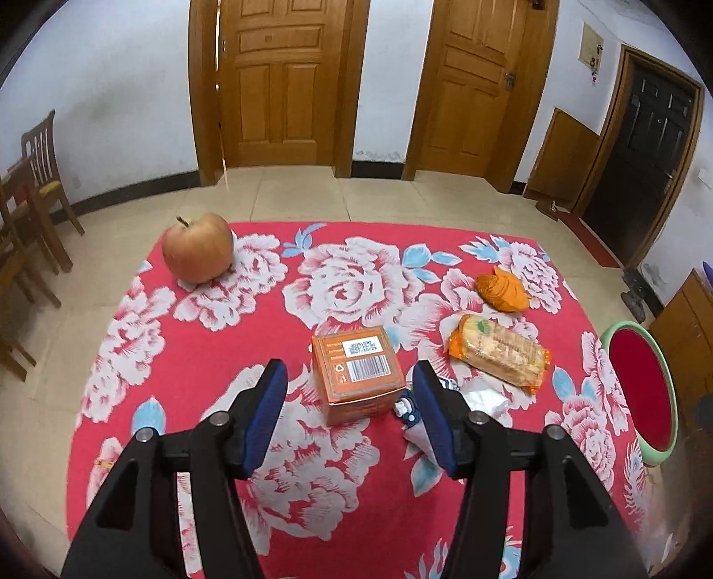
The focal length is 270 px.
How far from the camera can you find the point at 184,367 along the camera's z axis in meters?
0.181

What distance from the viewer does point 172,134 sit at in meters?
1.184

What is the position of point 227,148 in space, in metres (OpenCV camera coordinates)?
(-0.878, -1.029, 1.581)

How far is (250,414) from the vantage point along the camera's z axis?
7.7 cm

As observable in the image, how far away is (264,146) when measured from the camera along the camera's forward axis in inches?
63.68

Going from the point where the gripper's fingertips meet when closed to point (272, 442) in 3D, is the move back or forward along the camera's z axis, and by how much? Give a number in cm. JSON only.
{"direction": "forward", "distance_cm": 2.4}

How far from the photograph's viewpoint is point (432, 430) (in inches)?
3.43

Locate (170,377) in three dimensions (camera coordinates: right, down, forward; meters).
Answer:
(-0.143, 0.065, 0.173)

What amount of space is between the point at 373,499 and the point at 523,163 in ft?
7.927

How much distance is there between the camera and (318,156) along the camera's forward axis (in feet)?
5.631

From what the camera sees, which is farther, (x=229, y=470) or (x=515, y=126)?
(x=515, y=126)

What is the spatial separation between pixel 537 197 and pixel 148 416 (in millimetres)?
2747

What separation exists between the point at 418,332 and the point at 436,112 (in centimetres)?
196.9

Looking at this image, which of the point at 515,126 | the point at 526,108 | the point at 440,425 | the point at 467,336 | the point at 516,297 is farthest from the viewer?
the point at 515,126

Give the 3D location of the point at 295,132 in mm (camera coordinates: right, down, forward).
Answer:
(-382, -1080, 1575)

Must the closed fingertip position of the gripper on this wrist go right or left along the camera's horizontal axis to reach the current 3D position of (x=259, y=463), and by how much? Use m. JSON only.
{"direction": "left", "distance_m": 0.029}

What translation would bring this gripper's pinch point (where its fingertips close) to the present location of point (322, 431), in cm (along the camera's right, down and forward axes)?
(-2.0, 5.6, 3.3)

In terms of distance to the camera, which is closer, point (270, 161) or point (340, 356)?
point (340, 356)

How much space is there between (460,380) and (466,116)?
2.138 m

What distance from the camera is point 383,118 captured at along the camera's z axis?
1403 mm

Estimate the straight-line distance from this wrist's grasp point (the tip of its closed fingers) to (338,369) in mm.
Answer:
15

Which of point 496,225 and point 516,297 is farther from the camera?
point 496,225

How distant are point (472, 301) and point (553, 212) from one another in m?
2.228

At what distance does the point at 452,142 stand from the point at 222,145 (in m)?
1.704

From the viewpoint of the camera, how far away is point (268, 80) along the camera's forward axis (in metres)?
1.275

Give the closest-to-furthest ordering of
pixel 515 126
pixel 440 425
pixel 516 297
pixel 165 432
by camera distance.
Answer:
pixel 440 425, pixel 165 432, pixel 516 297, pixel 515 126

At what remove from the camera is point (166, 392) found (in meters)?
0.164
